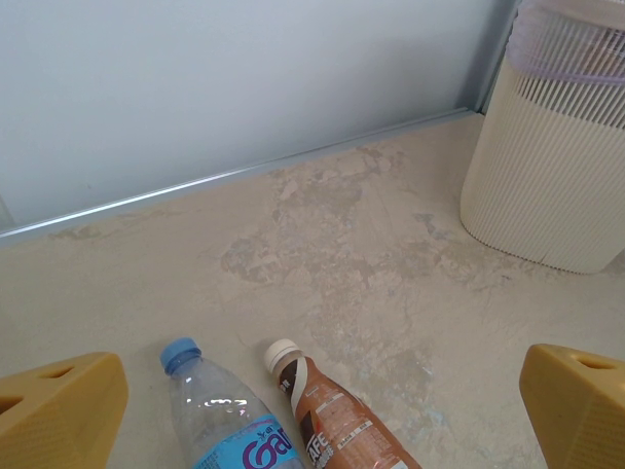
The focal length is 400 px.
If a robot wrongly reported which side of the orange-brown bottle @ (343, 435) the blue-capped bottle @ (227, 430) is on, what did it report, left or right?
A. right B. left
A
Suppose the blue-capped bottle @ (227, 430) and the orange-brown bottle @ (343, 435) swapped spots. In the image, which side of the blue-capped bottle @ (227, 430) would the orange-brown bottle @ (343, 435) then be on: right or left?
A. left B. right
A
